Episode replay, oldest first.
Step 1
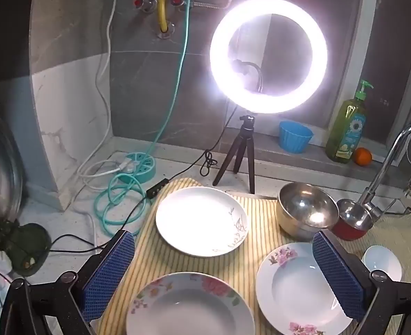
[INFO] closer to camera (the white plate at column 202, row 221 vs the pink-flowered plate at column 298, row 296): the pink-flowered plate
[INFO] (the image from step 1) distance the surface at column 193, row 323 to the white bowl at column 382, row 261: 0.40 m
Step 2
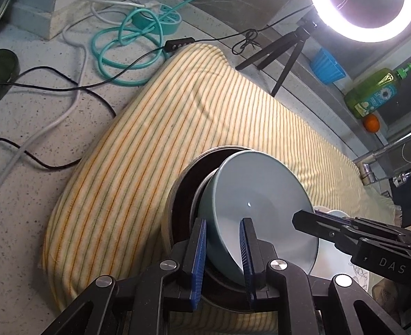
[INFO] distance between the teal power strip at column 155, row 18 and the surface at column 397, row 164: 1.00 m
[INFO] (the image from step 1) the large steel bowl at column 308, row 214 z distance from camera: 0.43 m
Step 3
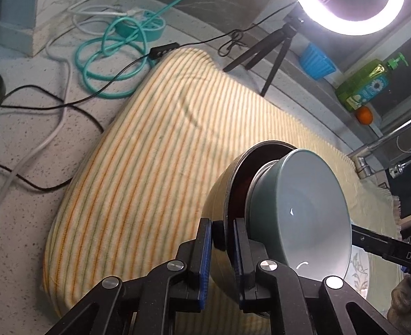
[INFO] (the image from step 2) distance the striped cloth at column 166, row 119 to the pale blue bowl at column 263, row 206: 0.16 m
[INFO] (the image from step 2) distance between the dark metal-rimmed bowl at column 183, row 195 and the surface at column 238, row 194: 0.05 m
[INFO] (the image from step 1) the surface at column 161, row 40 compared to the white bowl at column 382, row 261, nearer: the white bowl at column 382, row 261
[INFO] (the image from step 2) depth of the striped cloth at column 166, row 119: 0.26 m
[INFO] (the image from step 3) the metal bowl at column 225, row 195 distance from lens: 0.12 m
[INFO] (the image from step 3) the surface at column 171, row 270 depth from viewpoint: 0.08 m
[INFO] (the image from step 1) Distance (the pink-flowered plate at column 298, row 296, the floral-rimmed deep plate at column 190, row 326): 0.19 m
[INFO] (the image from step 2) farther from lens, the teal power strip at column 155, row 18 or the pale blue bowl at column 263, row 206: the teal power strip
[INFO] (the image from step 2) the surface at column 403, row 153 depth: 0.61 m
